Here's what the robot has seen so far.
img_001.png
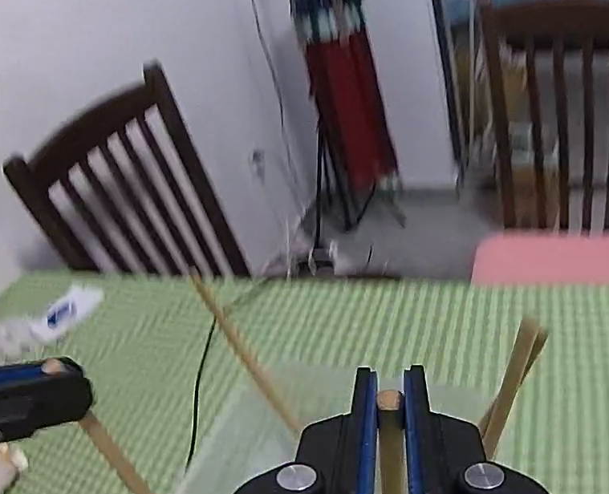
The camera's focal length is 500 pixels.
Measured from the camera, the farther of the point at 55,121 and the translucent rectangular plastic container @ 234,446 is the point at 55,121.
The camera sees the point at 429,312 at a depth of 50.1 centimetres.
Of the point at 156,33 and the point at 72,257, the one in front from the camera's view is the point at 72,257.
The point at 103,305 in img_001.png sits 68.6 centimetres from the camera.
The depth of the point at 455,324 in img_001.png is 47.6 centimetres.
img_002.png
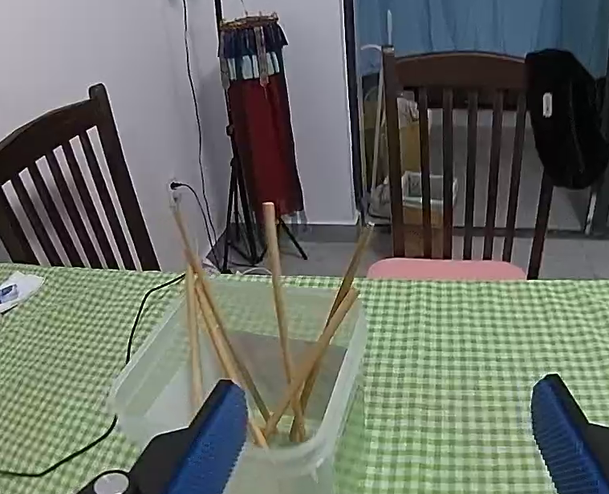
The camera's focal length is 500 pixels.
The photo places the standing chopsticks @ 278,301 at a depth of 37.3 centimetres.
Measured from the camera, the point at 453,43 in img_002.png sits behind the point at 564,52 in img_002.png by 190.4 centimetres.
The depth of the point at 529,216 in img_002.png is 220.4 centimetres.
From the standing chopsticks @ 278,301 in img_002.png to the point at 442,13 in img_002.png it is 284.9 centimetres.
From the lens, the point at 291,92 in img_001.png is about 171.0 centimetres away.
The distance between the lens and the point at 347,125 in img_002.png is 193.0 centimetres.
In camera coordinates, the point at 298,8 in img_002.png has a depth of 166.4 centimetres.
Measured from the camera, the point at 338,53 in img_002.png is 176.7 centimetres away.
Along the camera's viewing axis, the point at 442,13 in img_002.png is 267.7 centimetres out.
